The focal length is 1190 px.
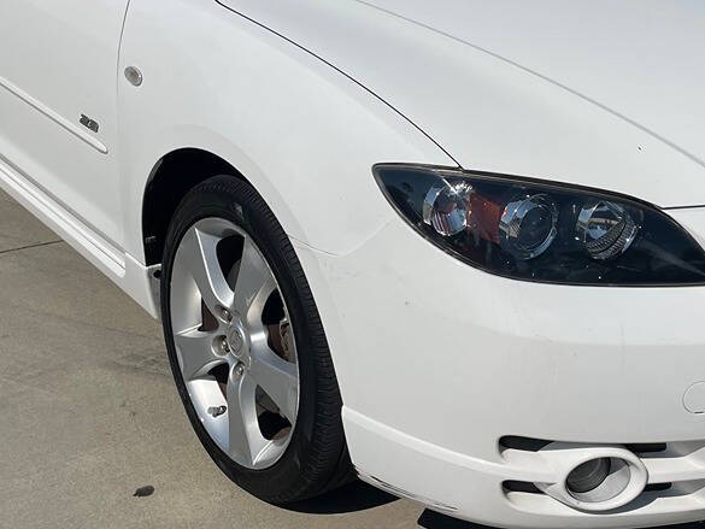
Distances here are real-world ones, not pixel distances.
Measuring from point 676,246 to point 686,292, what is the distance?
8cm

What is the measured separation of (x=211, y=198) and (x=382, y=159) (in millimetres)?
548

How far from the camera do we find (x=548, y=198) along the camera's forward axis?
206 cm

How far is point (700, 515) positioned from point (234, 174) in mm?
1144

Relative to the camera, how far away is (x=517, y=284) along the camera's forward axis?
2033 millimetres

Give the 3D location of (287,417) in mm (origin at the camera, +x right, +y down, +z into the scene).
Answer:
(-133, 316, 2548)

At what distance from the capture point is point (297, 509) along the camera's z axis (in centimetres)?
271

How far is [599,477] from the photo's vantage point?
2188 mm

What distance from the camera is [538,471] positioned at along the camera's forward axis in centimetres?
213

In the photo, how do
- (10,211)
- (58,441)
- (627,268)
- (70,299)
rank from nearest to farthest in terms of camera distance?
(627,268)
(58,441)
(70,299)
(10,211)

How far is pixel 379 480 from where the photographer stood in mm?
2317

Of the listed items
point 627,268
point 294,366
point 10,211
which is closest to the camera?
point 627,268

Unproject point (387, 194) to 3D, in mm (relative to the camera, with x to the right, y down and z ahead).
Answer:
(62, -124, 2112)

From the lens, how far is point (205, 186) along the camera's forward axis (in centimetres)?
257

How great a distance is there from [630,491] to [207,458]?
1141mm

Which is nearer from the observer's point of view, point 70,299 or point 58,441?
point 58,441

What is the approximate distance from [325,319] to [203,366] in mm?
656

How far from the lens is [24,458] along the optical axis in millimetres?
2902

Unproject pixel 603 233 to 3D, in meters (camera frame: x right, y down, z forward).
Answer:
(0.44, -0.05, 2.06)

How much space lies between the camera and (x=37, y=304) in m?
3.63

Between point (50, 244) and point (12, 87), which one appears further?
point (50, 244)

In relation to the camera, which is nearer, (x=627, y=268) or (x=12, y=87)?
(x=627, y=268)

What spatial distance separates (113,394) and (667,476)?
60.9 inches
